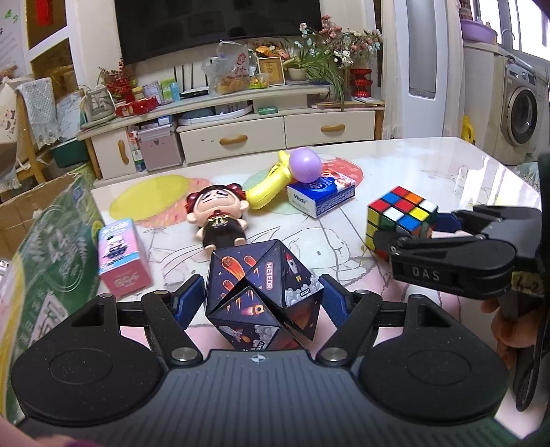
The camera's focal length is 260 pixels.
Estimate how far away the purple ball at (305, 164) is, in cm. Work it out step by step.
Actual size ≈ 4.1 cm
Edges: (305, 147), (305, 182)
Size in pixels = 182 - 147 = 35 px
Distance = focal length × actual size / size in pixels = 260 × 4.1 / 35 = 30.5 cm
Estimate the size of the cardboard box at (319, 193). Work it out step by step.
Actual size ≈ 7.9 cm
Edges: (292, 204), (354, 181)
Size in pixels = √((354 - 292)² + (204 - 181)²) = 66 px
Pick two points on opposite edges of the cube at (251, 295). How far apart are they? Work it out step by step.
Actual size ≈ 6.0 cm
Edges: (206, 295), (321, 295)
Size in pixels = 321 - 206 = 115 px
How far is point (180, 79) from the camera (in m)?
1.19
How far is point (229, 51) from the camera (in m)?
0.97
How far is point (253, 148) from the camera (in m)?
1.20
